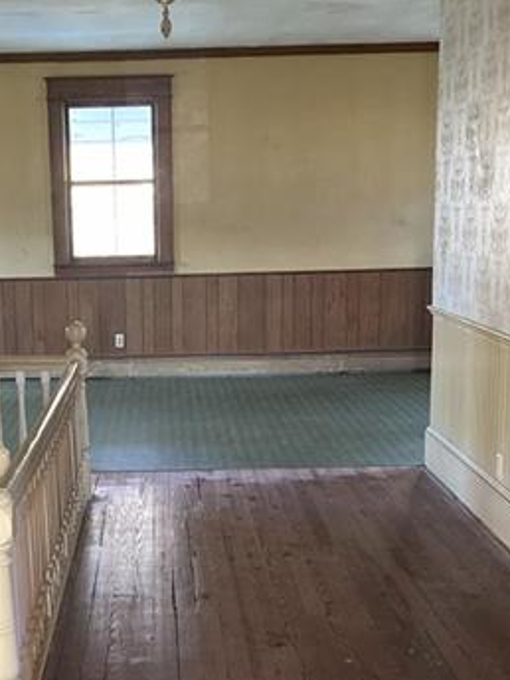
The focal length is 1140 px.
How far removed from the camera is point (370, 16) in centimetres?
873

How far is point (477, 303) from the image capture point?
5702mm

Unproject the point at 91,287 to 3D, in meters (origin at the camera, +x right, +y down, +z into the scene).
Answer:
(-1.48, -0.47, 10.32)

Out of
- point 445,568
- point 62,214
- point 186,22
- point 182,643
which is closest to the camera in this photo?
point 182,643

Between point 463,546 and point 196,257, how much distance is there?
19.1 feet

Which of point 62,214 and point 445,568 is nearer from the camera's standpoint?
point 445,568

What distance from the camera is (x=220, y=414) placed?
855 centimetres

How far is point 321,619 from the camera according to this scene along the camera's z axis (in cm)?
411

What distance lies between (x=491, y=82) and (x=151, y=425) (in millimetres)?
3660

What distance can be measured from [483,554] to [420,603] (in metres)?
0.74

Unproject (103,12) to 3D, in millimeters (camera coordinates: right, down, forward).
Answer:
(-1033, -2191, 7924)

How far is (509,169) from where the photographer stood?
5.17 m

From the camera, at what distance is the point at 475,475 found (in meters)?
5.64

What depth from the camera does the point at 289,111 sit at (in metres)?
10.4

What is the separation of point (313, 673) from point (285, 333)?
7017 millimetres

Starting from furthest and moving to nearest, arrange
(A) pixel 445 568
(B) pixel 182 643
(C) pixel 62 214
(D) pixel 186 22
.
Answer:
(C) pixel 62 214 > (D) pixel 186 22 > (A) pixel 445 568 > (B) pixel 182 643

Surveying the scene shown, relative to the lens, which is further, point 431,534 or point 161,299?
point 161,299

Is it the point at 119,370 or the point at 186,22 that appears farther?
the point at 119,370

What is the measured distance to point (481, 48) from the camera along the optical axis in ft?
18.4

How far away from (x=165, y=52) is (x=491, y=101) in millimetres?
5175

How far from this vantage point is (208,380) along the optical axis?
10.1 metres

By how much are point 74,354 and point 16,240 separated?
4.88 metres

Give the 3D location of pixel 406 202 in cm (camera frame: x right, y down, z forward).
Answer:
(134, -121, 1061)
